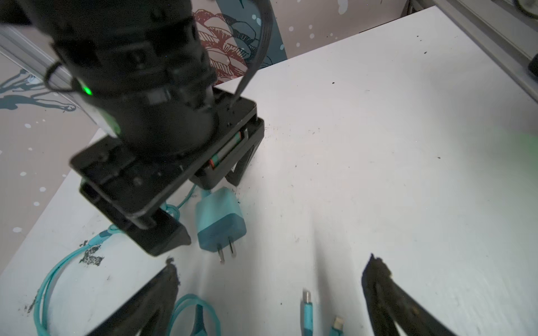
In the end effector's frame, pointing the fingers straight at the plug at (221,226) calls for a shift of 4cm left and 4cm down.
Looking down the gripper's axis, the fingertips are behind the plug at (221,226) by 7cm.
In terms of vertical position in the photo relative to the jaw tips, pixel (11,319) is further down.
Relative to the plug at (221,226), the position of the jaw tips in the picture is lower.
